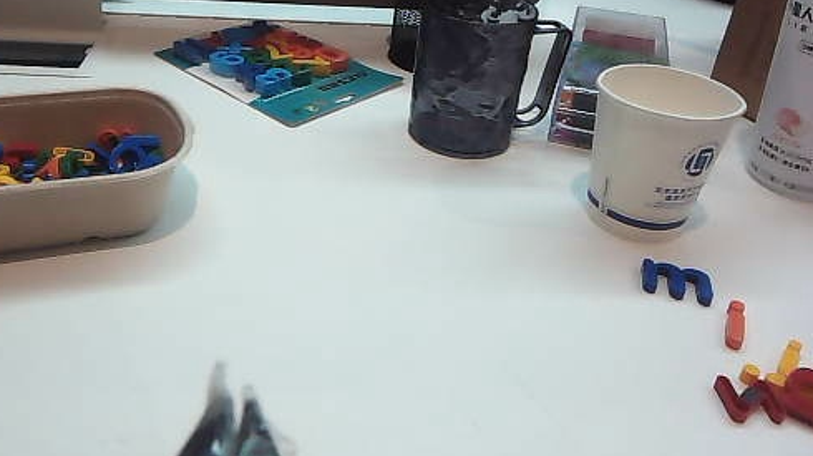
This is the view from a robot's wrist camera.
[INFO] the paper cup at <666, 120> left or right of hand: Right.
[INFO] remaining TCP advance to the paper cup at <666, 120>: 275 millimetres.
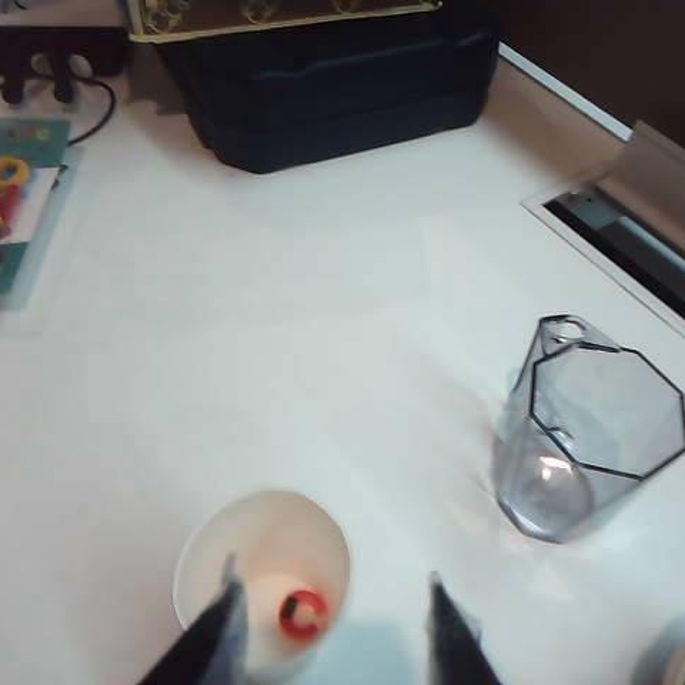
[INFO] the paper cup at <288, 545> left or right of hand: Left.
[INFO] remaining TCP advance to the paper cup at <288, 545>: 158 millimetres.
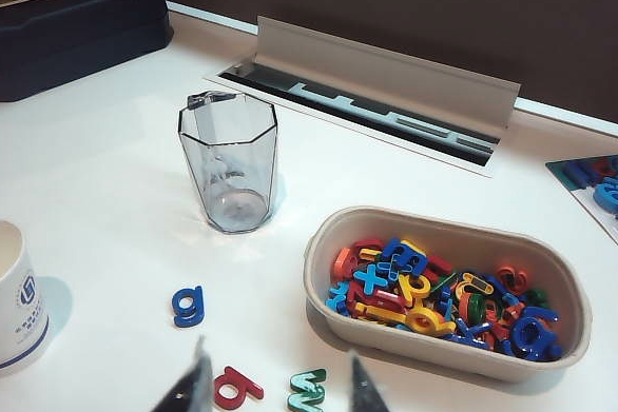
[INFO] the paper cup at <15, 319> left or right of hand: Left.
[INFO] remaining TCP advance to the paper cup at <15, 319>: 142 millimetres.
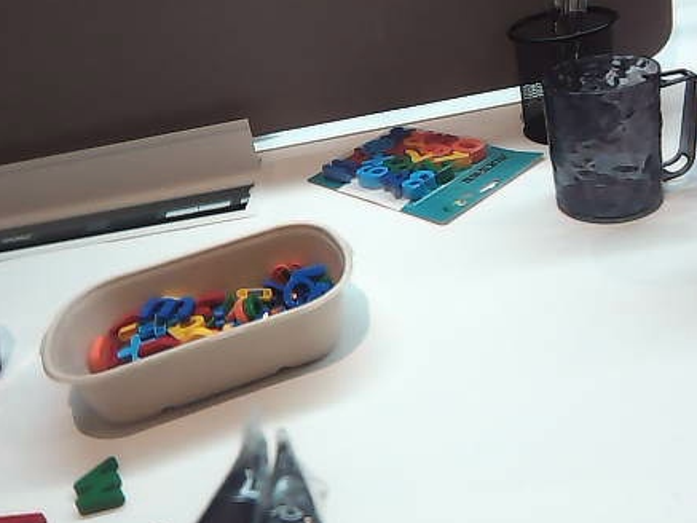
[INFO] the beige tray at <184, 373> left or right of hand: Left.
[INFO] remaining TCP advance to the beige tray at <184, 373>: 222 millimetres.
